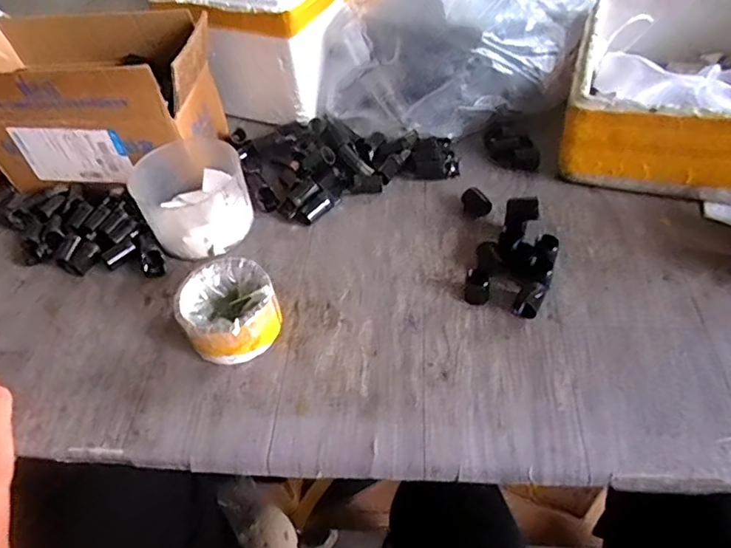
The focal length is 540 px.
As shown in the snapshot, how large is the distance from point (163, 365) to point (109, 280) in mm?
137

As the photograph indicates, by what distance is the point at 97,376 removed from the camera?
492 millimetres

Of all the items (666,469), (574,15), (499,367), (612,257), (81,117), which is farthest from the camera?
(574,15)

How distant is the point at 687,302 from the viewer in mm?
487

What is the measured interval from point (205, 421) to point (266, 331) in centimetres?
9.0

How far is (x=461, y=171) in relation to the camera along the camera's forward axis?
632 mm

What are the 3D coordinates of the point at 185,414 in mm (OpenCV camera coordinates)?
(-153, 120, 460)

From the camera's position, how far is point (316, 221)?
0.604 metres

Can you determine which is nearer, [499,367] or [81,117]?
[499,367]

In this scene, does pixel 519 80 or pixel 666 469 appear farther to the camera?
pixel 519 80

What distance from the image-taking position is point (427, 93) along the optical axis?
632mm

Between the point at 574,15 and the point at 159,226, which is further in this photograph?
the point at 574,15

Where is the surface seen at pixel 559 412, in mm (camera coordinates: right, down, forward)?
(154, 110, 430)

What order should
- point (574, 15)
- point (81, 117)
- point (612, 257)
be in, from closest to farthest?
point (612, 257) < point (81, 117) < point (574, 15)

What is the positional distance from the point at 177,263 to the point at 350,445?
0.281m

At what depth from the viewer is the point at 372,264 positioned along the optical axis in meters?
0.554

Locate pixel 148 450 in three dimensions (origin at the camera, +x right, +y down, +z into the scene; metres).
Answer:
(-0.178, 0.144, 0.443)

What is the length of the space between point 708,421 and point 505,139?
365mm

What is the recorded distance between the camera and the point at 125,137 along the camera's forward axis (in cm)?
59.9

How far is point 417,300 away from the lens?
51.7cm

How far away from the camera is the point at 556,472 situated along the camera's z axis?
400 mm

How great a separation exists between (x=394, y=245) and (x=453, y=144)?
179mm

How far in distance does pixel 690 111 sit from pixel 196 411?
0.527 metres
